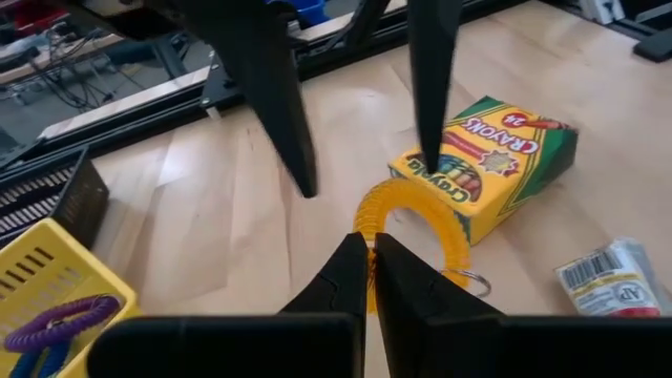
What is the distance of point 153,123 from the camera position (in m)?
0.433

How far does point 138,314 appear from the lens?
0.175m

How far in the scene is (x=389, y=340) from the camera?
8.1 centimetres

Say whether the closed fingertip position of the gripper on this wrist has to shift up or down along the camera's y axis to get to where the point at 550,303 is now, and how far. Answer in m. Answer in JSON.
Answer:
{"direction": "down", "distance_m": 0.037}

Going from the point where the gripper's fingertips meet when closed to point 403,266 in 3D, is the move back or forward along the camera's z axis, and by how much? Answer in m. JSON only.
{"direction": "back", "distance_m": 0.030}

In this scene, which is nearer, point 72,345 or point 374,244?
point 374,244

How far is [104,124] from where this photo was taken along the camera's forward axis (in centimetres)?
47.2

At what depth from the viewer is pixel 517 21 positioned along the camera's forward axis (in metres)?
0.377

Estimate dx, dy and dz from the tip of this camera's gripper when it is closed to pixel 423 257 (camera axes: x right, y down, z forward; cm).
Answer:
(4.1, 2.1, 9.7)

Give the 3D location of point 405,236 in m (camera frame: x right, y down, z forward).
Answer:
(0.043, 0.029, 0.221)

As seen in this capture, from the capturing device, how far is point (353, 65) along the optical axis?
413 millimetres

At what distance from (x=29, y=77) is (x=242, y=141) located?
165.1 centimetres

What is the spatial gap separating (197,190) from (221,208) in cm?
4.6

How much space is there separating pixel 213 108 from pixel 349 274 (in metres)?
0.380

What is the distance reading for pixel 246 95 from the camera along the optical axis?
4.11 inches

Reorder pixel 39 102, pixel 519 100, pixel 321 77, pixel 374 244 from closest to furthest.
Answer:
pixel 374 244
pixel 519 100
pixel 321 77
pixel 39 102

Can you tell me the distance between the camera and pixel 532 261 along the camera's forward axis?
0.185 m

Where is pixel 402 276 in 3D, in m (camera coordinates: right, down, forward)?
(0.014, 0.018, 0.074)

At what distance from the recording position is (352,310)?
6.1cm

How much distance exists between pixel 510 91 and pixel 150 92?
50.4 cm

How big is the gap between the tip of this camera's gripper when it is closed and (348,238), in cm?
1.3

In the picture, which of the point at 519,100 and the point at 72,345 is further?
the point at 519,100

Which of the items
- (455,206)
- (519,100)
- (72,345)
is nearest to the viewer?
(455,206)

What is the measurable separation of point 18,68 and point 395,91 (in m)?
1.785

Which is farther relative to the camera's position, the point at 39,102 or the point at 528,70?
the point at 39,102

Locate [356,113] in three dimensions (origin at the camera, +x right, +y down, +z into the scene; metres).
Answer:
(0.018, -0.078, 0.338)

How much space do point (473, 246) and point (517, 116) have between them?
3.79 inches
